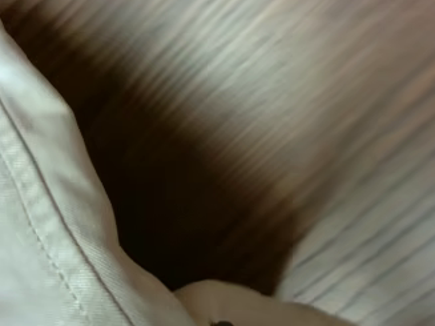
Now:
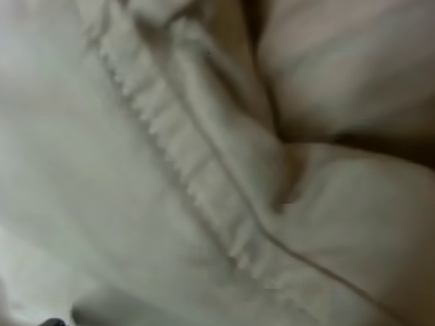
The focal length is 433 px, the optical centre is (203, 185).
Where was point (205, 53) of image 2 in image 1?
out of view
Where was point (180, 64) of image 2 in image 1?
out of view
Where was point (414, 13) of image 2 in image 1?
out of view
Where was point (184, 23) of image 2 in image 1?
out of view
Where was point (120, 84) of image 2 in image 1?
out of view
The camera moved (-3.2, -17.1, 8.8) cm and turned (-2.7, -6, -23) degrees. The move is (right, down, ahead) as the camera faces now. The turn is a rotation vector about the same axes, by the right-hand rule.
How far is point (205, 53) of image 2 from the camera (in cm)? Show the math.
Same point in image 1: out of view, so can't triangulate
Depth ≈ 9.8 cm
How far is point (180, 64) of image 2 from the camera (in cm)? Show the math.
Same point in image 1: out of view, so can't triangulate
Depth ≈ 9.9 cm
